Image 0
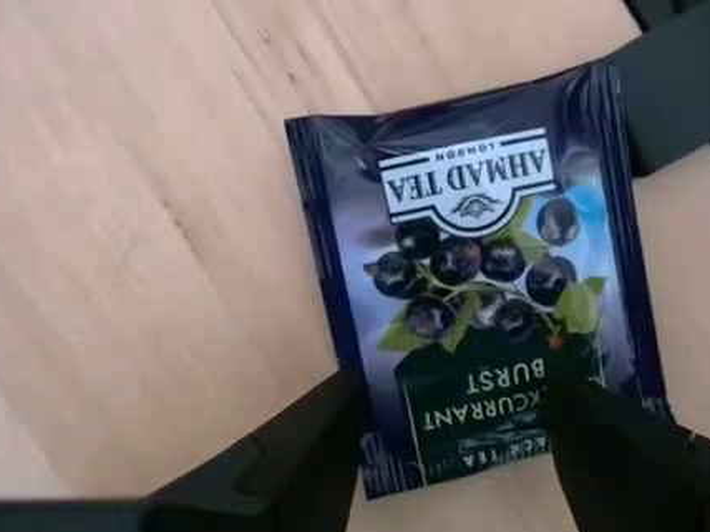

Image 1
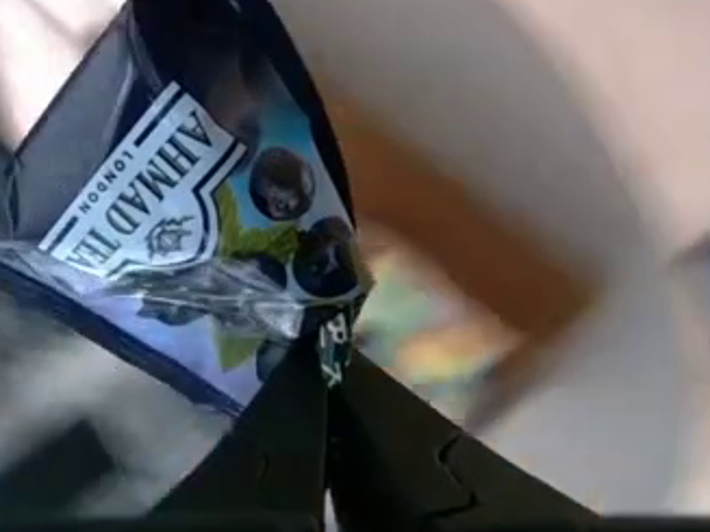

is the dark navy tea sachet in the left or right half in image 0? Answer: Right.
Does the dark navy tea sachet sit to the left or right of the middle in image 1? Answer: Left.
